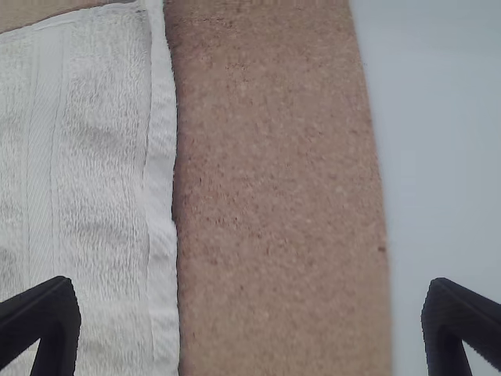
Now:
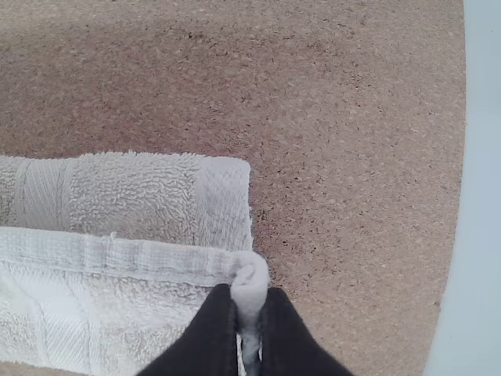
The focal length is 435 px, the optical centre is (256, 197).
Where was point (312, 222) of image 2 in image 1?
[229, 195]
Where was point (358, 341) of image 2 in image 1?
[304, 301]
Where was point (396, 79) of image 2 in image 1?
[280, 50]
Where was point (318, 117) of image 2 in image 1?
[213, 105]
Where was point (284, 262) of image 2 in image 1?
[211, 237]
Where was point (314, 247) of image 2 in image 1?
[235, 217]
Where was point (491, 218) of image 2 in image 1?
[423, 150]
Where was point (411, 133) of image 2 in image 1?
[305, 92]
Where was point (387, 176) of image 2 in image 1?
[290, 137]
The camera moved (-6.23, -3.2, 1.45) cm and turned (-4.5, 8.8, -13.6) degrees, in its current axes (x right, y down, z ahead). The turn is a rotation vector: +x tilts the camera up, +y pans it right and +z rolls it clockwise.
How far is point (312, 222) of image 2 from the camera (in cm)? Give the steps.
Match in image 1: (229, 195)
Lens distortion: small
With the camera's turn undone = (229, 195) rotated by (4.5, -8.8, 13.6) degrees = (166, 146)
Disparity in x = 166 - 312 = -146 px
Pixels from centre = 166 - 256 = -90 px
Depth = (focal length * move right - pixels from centre * move ahead) / disparity = (435 * (-6.23) - (-90) * 1.45) / (-146) = (-2710.05 - (-130.5)) / (-146) = -2579.55 / (-146) = 17.7 cm
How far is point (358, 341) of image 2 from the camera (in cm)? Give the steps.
Match in image 1: (304, 301)
Lens distortion: too large to triangulate
Depth ≈ 17.7 cm
